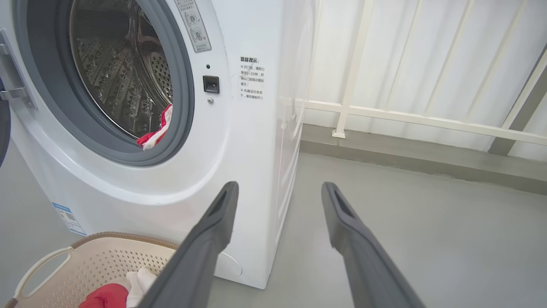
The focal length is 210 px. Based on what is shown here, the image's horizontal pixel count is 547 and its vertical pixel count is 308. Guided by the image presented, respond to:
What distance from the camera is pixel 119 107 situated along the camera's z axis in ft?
1.971

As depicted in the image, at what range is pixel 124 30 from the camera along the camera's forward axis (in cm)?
58.8

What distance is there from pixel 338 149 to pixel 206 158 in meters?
0.893

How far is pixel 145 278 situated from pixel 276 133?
0.420m

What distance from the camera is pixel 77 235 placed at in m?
0.604

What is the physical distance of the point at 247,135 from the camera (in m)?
0.287

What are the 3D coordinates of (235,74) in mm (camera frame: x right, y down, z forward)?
(-44, -114, 248)

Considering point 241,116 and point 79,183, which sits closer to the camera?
point 241,116

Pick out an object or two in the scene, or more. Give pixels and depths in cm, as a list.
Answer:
- white railing [384, 111]: 108.8 cm

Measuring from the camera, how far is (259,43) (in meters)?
0.228

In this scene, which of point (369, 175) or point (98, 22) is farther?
point (369, 175)

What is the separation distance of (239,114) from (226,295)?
0.438 meters

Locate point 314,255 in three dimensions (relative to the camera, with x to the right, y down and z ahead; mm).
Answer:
(122, 248, 607)

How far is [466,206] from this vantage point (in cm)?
82.2

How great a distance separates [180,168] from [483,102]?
56.82 inches

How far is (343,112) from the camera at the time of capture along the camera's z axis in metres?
1.149

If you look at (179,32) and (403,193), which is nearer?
(179,32)

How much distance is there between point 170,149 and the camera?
1.162ft
